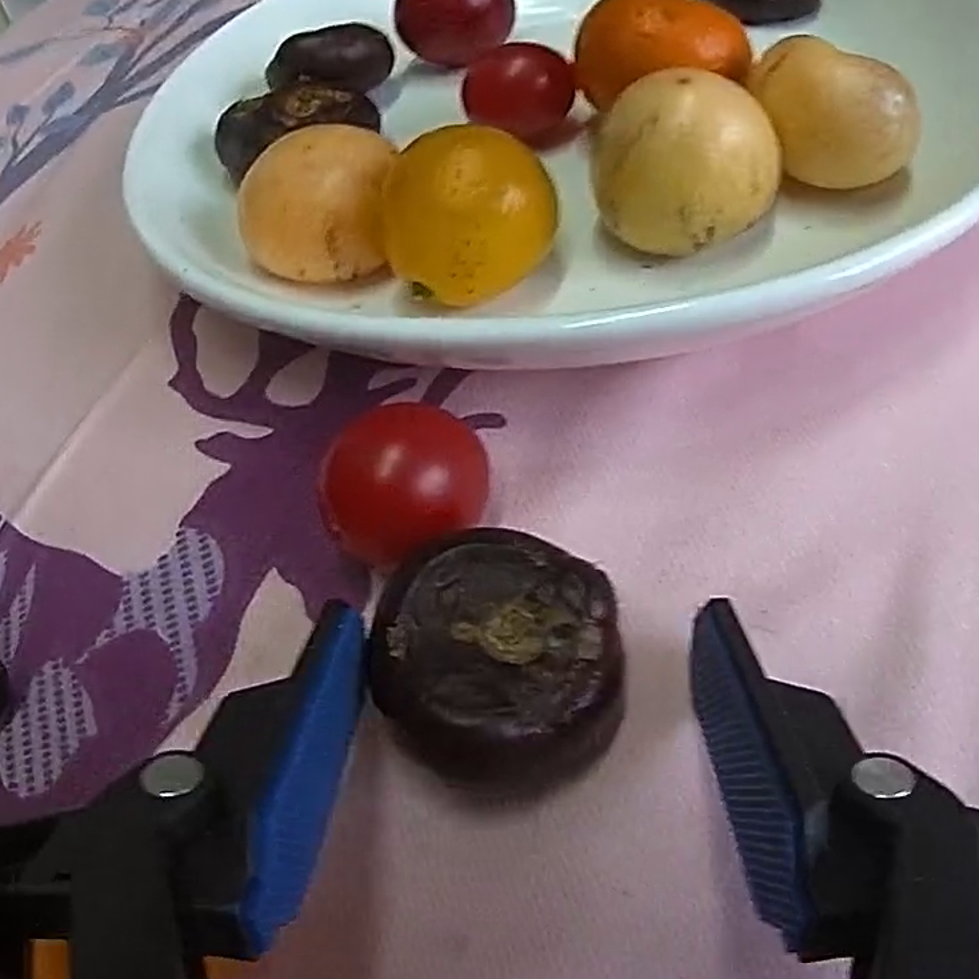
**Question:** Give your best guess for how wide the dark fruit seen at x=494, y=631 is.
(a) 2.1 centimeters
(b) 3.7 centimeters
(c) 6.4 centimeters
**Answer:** b

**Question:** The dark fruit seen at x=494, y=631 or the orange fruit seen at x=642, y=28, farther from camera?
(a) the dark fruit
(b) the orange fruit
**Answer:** b

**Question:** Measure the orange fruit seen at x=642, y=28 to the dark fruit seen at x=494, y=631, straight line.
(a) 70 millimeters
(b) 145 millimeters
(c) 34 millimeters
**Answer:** b

